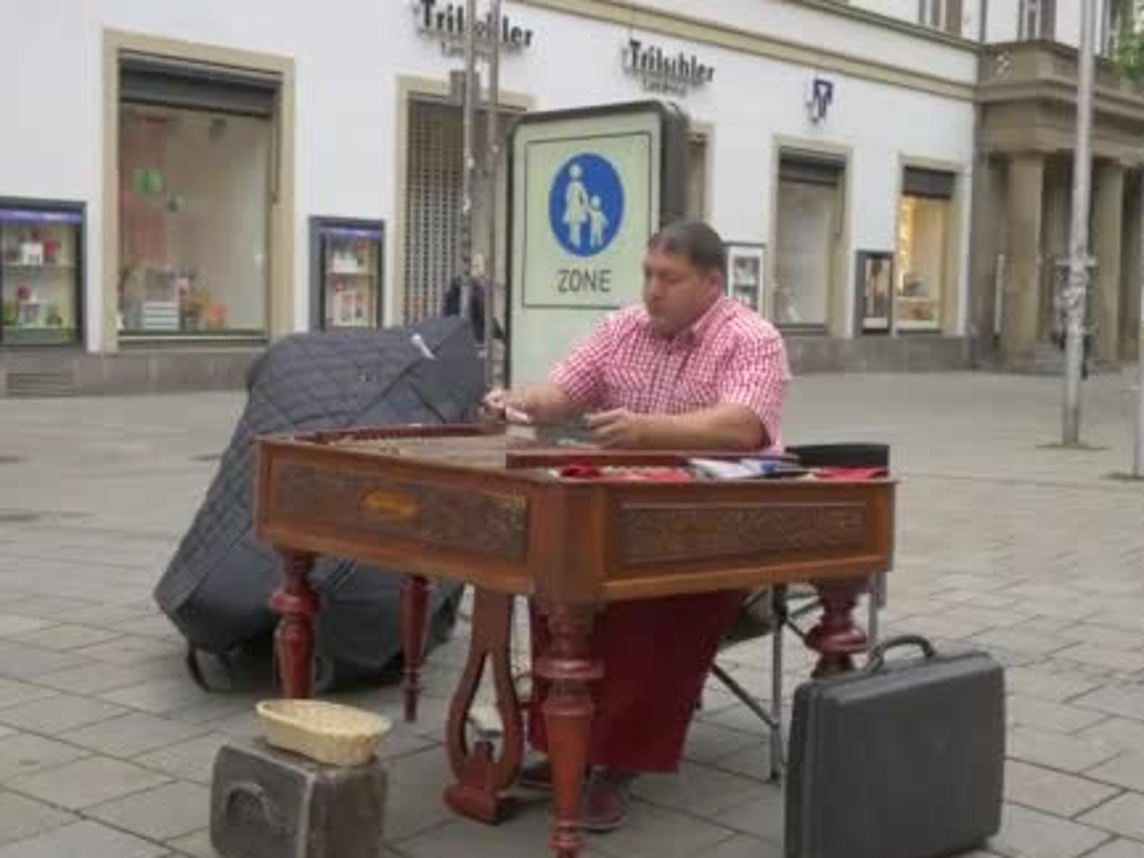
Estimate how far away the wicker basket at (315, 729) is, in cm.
355.5
